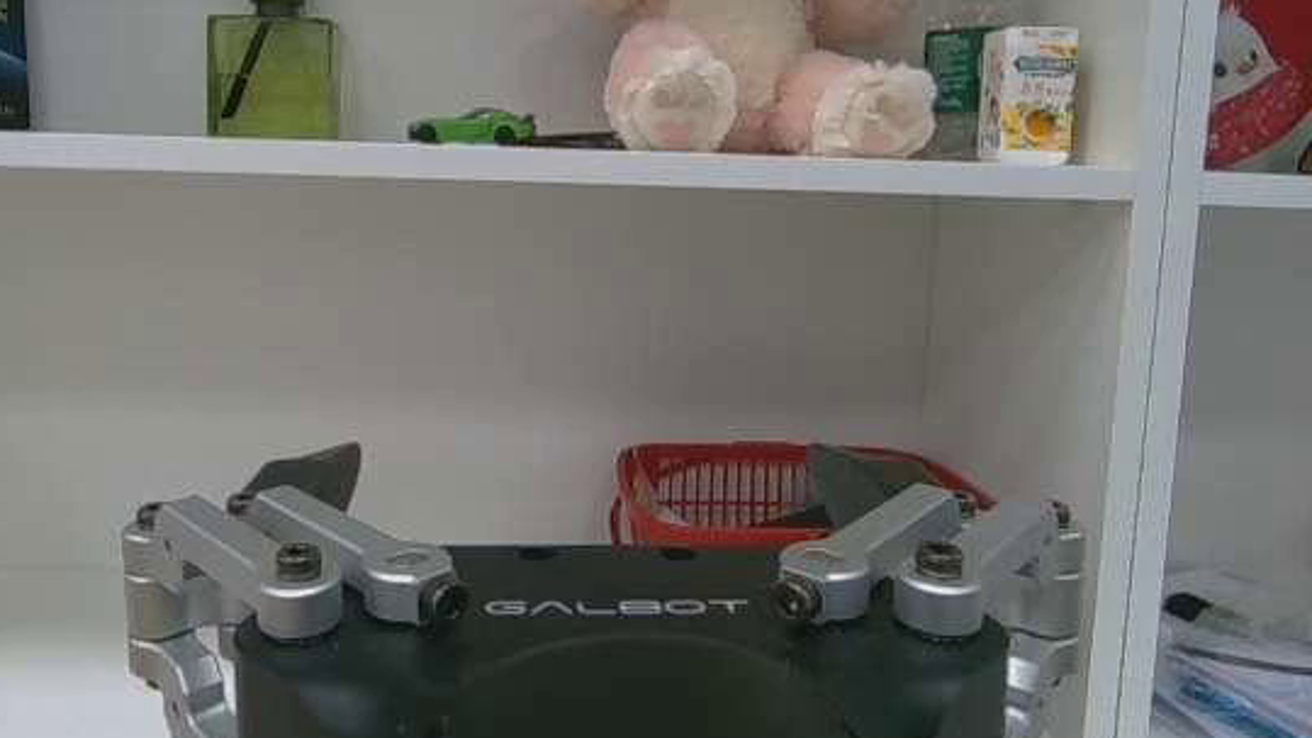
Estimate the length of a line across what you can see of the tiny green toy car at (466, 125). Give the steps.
True size ≈ 7.3 cm
Endpoints: (412, 124), (534, 127)
Size in the image = sqrt((534 - 412)^2 + (127 - 124)^2) = 122 px
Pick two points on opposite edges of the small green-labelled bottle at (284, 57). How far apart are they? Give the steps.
True size ≈ 9.3 cm
Endpoints: (208, 57), (337, 57)
Size in the image = 337 - 208 = 129 px
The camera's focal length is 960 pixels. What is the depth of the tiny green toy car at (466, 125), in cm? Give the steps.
Depth = focal length * true size / size in the image = 960 * 7.3 / 122 = 57.4 cm
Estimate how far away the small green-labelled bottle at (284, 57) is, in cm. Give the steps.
Depth = focal length * true size / size in the image = 960 * 9.3 / 129 = 69.2 cm
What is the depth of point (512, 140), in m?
0.602
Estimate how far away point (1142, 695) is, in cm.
54.5
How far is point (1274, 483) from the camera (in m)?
0.791
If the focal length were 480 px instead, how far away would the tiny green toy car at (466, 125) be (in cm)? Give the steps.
Depth = focal length * true size / size in the image = 480 * 7.3 / 122 = 28.7 cm
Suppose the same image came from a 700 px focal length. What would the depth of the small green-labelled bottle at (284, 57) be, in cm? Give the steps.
Depth = focal length * true size / size in the image = 700 * 9.3 / 129 = 50.5 cm
